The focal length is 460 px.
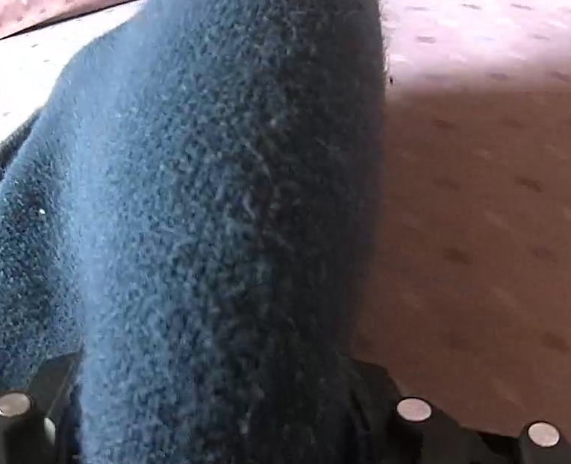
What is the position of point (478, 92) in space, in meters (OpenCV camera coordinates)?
(0.145, -0.098, 0.308)

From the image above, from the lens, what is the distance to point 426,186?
0.900ft

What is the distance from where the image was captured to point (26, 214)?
162 millimetres

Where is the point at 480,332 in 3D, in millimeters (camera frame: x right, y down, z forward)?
(101, 52, 218)

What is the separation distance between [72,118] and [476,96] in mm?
269

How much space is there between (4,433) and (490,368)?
0.210m

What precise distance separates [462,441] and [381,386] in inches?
0.86

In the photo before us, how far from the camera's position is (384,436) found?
79 mm

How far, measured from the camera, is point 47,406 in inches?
2.98

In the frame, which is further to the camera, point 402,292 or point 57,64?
point 57,64

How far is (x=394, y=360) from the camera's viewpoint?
0.220 meters

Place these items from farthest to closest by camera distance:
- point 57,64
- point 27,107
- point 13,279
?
point 57,64 → point 27,107 → point 13,279

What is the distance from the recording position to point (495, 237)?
0.804ft

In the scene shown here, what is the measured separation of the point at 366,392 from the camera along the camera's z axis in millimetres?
87

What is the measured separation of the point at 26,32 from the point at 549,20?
0.667 m

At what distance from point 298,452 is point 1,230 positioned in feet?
0.488

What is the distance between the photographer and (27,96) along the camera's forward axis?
42.9 centimetres

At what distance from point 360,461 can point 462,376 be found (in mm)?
155

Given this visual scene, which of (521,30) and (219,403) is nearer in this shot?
(219,403)

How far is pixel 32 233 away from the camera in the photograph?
6.21 inches

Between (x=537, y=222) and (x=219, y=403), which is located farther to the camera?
(x=537, y=222)

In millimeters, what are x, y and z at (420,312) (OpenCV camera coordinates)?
(71, 42, 232)

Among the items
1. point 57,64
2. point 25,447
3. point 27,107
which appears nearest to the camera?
point 25,447
